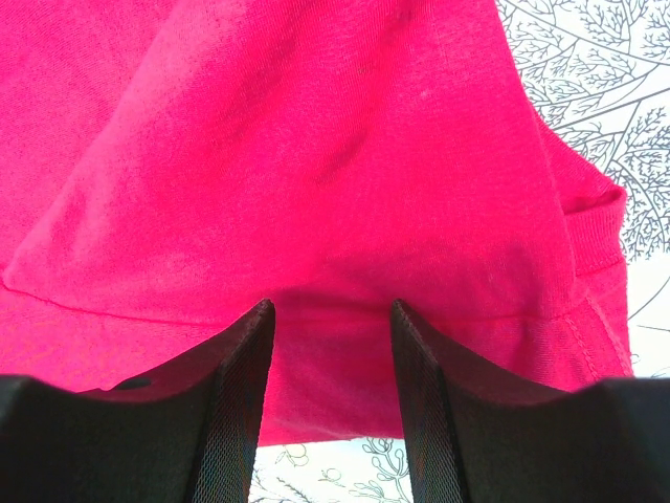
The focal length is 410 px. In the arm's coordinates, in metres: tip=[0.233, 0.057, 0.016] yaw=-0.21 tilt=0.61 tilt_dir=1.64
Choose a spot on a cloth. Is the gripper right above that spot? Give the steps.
Cloth: at (331, 159)
Going straight down, the gripper lands at: (334, 303)
Offset right in the picture ≈ 0.000 m
Offset up in the picture ≈ 0.052 m
Picture right, in the arm's axes = (cos(yaw), sin(yaw)) = (cos(-0.21), sin(-0.21)) = (0.978, -0.208)
Picture up, in the arm's axes = (-sin(yaw), cos(yaw)) = (0.208, 0.978)
Move = offset right × picture right + offset up × picture up = 0.000 × (0.978, -0.208) + 0.052 × (0.208, 0.978) = (0.011, 0.051) m
Target = tip + move = (0.233, 0.057) + (0.011, 0.051) = (0.244, 0.108) m
Length of the move = √(0.011² + 0.051²) = 0.052 m
Lined up (within 0.02 m)? 0.052 ≥ 0.02, so no
